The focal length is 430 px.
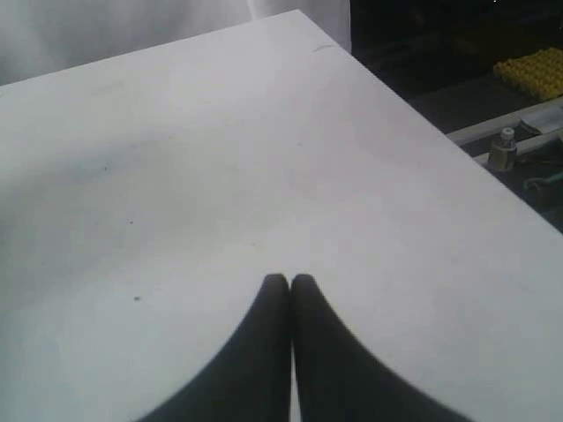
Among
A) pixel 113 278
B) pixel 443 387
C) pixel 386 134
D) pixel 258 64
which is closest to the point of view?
pixel 443 387

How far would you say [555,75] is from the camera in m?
1.652

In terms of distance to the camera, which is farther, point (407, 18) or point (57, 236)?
point (407, 18)

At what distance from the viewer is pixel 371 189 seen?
36.1 centimetres

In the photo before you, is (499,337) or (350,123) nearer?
(499,337)

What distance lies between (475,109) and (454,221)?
4.894ft

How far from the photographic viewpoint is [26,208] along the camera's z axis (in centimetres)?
38.9

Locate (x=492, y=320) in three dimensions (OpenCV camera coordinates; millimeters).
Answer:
(125, 65, 264)

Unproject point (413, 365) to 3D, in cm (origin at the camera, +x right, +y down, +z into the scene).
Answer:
(7.4, 8.6, 24.9)

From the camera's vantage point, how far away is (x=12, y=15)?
2.111 feet

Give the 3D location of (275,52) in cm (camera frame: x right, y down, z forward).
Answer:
(-0.8, -21.7, 58.7)

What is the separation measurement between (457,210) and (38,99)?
0.513 meters

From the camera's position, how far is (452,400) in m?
0.233

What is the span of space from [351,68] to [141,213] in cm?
31.6

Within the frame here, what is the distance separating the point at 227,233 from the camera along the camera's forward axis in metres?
0.341

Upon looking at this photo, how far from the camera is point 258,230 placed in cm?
33.9

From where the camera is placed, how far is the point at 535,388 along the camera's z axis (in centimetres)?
23.3

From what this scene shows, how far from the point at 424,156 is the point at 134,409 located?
29.6 cm

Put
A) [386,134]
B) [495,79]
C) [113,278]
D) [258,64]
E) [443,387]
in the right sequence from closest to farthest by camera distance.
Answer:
[443,387] → [113,278] → [386,134] → [258,64] → [495,79]

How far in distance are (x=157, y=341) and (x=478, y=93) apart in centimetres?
175.5

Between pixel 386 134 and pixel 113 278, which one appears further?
pixel 386 134

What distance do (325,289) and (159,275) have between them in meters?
0.120

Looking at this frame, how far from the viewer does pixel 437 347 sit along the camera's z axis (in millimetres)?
255
